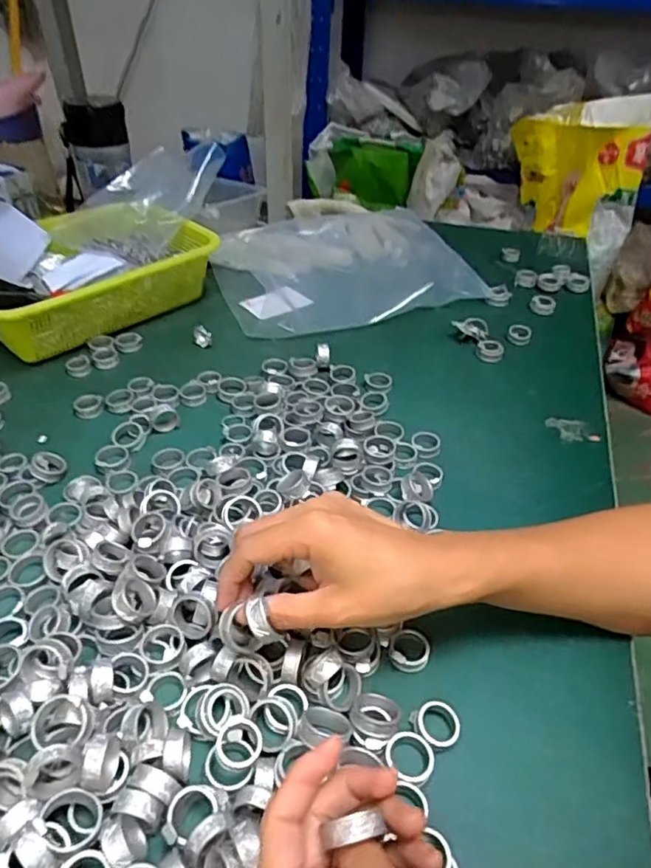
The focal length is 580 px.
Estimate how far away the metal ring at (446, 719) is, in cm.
31.3
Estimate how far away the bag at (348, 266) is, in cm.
74.0
